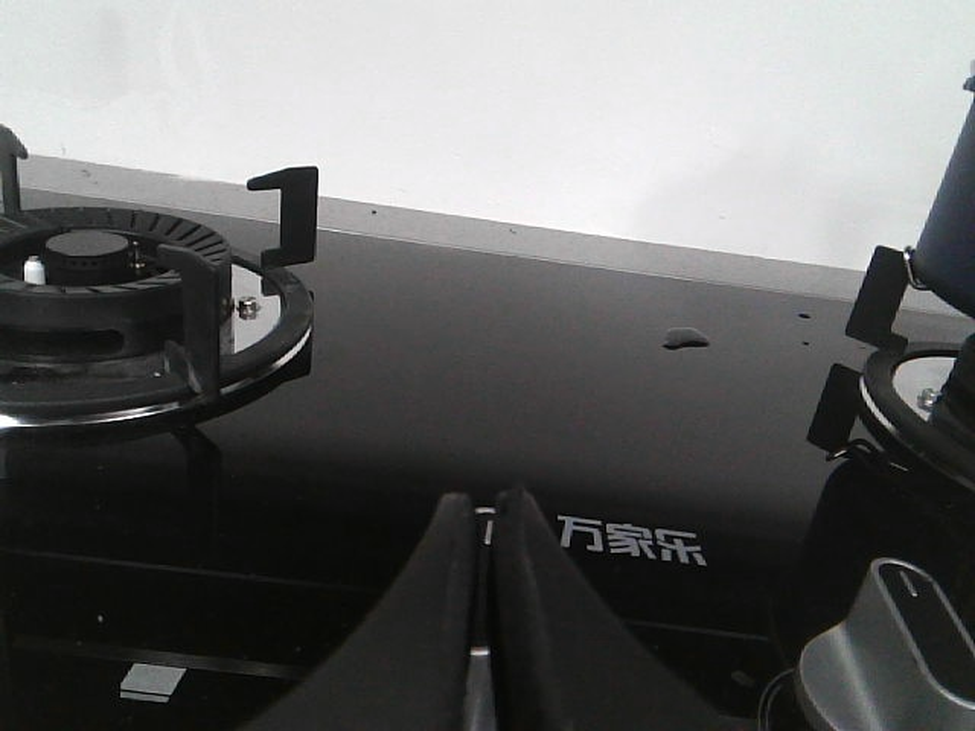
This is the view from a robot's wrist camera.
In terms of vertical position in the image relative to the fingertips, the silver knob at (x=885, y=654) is further down.
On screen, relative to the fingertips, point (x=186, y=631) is lower.
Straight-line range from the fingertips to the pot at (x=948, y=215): 282 millimeters.
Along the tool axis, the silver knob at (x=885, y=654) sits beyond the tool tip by 49 millimeters.
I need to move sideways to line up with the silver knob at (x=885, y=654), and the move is 99 millimeters to the right.
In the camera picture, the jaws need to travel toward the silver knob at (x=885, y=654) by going down.
